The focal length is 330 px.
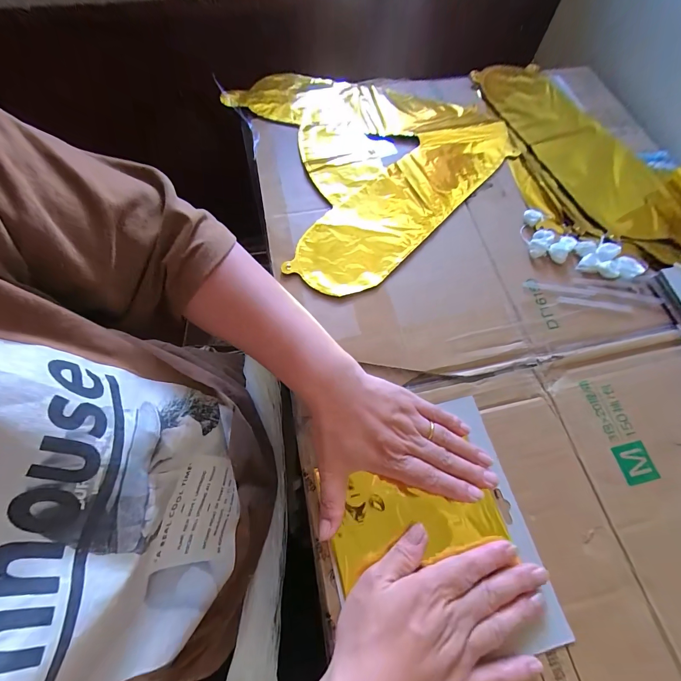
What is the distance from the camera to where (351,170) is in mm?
439

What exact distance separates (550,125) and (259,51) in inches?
17.53

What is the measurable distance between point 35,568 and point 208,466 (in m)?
0.140

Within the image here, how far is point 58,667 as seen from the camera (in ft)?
0.530

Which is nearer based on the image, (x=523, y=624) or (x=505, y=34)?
(x=523, y=624)

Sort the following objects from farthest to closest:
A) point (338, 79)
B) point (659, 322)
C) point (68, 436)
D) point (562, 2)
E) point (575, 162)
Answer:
point (562, 2) → point (338, 79) → point (575, 162) → point (659, 322) → point (68, 436)

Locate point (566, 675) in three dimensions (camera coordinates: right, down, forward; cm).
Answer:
(16.6, 24.5, 24.1)

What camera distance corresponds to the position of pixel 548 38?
76.0 centimetres

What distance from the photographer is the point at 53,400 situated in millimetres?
166

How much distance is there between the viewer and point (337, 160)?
17.40 inches

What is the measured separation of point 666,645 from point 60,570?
0.412 meters

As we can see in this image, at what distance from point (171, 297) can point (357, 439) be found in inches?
7.34

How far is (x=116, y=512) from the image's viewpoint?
190 millimetres

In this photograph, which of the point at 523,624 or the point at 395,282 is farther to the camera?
the point at 395,282

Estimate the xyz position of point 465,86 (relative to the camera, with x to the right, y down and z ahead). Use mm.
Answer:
(211, -427, 554)

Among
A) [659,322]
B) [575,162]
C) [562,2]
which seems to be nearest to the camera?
[659,322]

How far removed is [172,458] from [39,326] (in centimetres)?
12.2

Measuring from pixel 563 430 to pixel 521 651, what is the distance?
177 mm

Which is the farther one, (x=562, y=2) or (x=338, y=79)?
(x=562, y=2)

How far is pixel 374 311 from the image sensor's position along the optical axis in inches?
13.81

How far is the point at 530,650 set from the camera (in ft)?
0.788

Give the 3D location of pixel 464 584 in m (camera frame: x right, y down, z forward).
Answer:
(0.092, 0.182, 0.246)

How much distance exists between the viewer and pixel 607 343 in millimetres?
353
